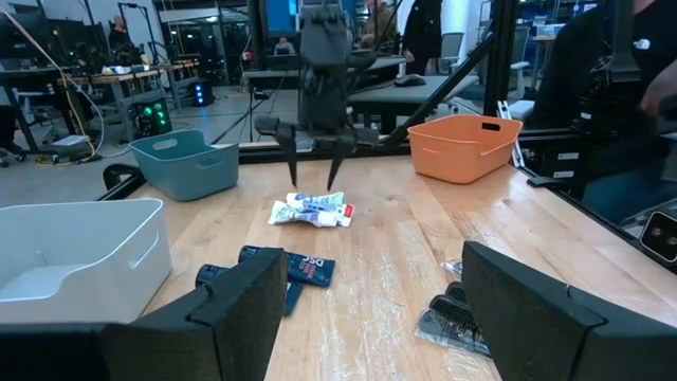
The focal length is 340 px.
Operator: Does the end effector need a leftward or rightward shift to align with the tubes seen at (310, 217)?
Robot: From what I can see, left.
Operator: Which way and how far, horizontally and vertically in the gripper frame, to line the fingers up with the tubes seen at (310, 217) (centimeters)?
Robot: It's 5.4 cm to the left and 13.8 cm down.
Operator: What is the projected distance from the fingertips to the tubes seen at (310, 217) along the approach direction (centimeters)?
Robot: 33.9 cm from the fingertips.
